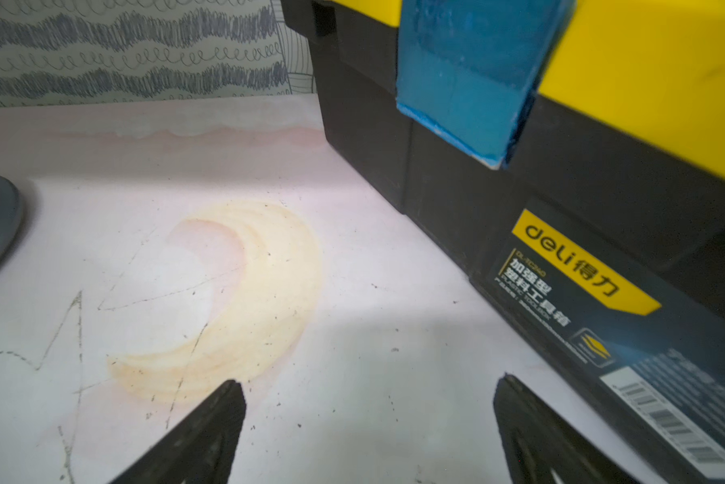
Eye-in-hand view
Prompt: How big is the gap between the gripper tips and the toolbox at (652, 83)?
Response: approx. 111mm

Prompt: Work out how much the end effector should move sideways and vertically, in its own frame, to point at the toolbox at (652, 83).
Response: right 66mm and up 89mm

